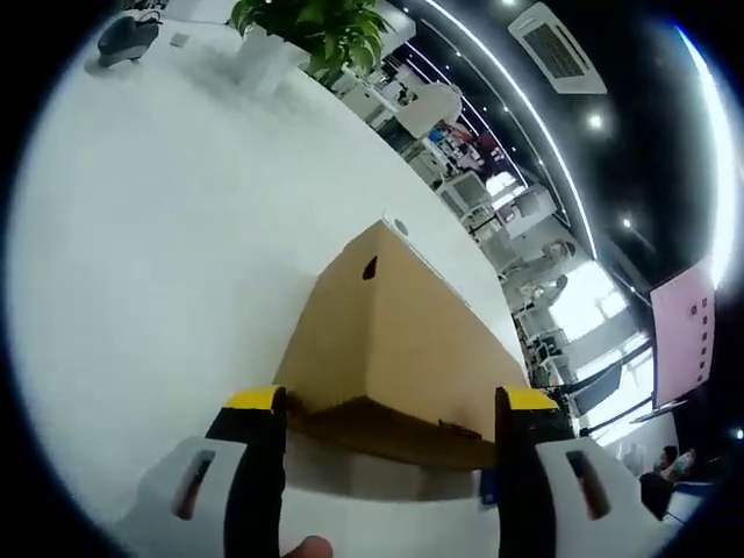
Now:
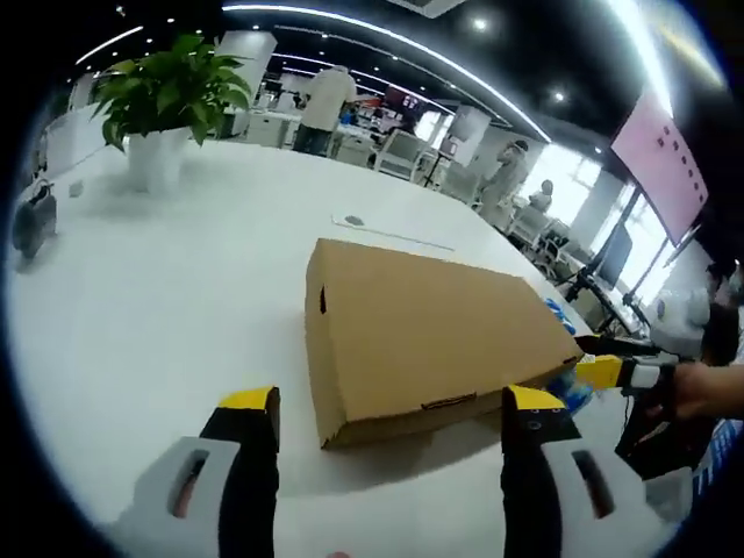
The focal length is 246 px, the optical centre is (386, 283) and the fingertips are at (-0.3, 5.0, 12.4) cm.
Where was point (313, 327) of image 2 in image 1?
[330, 293]
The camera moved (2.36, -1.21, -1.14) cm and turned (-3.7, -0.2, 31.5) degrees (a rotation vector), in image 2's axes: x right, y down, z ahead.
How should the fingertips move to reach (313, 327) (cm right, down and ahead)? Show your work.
Same point in image 1: (330, 293)
Lens distortion: too large to triangulate
Estimated depth ≈ 18.4 cm
Right of the camera ≈ -5.7 cm
Down from the camera ≈ 3.4 cm
Offset = (right, down, depth) - fingertips = (-5.7, 3.4, 18.4) - (-0.3, 5.0, 12.4) = (-5.4, -1.6, 6.0) cm
Between the fingers? no
